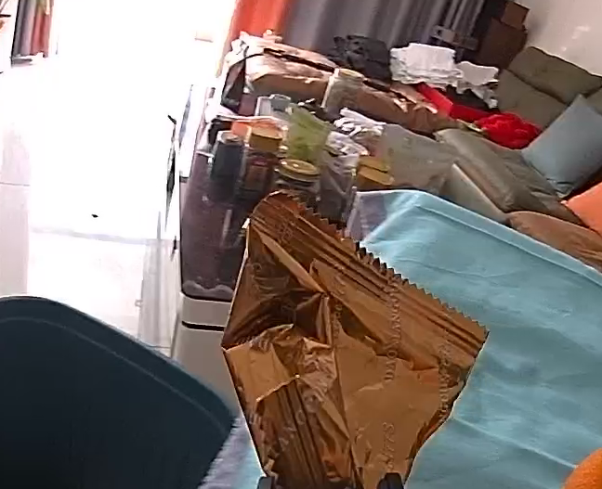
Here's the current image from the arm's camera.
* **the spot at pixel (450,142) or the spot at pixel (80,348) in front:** The spot at pixel (80,348).
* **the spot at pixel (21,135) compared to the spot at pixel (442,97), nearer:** The spot at pixel (21,135).
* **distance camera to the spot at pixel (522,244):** 1.4 ft.
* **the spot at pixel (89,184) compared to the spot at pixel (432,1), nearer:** The spot at pixel (89,184).
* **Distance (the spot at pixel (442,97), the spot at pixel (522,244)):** 7.4 ft.
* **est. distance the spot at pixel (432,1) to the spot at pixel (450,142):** 5.3 ft.
